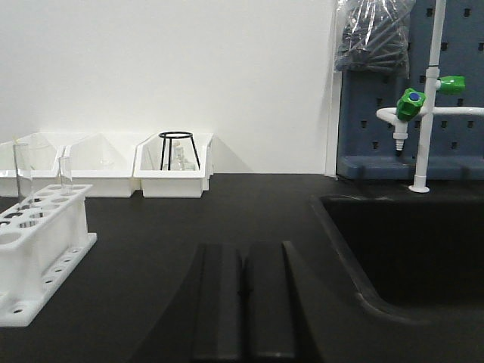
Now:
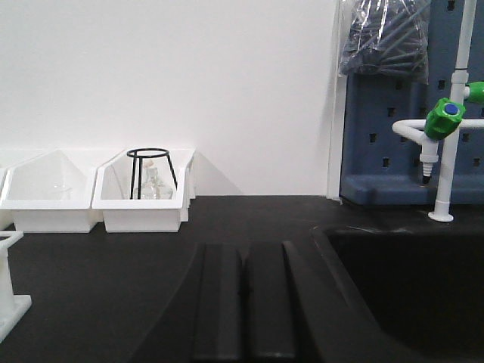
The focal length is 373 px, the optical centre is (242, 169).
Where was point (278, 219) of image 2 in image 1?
[282, 190]
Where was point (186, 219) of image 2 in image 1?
[207, 188]
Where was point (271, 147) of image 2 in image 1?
[278, 132]
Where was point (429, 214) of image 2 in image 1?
[410, 187]
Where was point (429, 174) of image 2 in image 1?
[401, 148]
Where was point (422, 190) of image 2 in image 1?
[404, 168]
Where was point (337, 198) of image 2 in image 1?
[333, 175]
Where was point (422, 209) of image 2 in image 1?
[404, 183]
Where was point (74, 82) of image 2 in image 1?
[114, 77]
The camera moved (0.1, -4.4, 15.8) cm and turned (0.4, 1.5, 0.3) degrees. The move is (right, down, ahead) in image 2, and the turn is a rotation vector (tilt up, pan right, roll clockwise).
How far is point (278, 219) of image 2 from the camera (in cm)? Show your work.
Same point in image 1: (282, 190)
Lens distortion: small
Corrected for the turn = (282, 190) rotated by (-0.4, -1.5, -0.3) degrees = (272, 192)
Parallax in y = 192 − 219 = -27 px
Pixels from centre = 192 − 169 = 23 px
Depth = (focal length × move down − pixels from centre × move ahead) / parallax = (373 × (-4.4) − 23 × 15.8) / (-27) = (-1641.2 − 363.4) / (-27) = -2004.6 / (-27) = 74.2 cm
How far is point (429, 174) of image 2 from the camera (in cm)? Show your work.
Same point in image 1: (401, 148)
Lens distortion: small
Corrected for the turn = (401, 148) rotated by (-0.4, -1.5, -0.3) degrees = (389, 150)
Parallax in x = 389 − 429 = -40 px
Pixels from centre = 389 − 242 = 147 px
Depth = (focal length × move right − pixels from centre × move ahead) / parallax = (373 × 0.1 − 147 × 15.8) / (-40) = (37.3 − 2322.6) / (-40) = -2285.3 / (-40) = 57.1 cm
